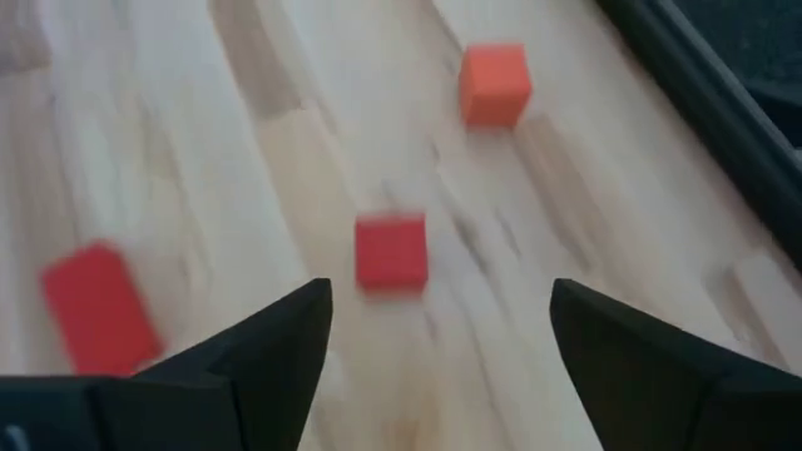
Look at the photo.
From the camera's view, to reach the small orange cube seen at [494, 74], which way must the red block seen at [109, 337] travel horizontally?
right
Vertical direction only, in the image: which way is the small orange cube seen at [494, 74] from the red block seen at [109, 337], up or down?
up
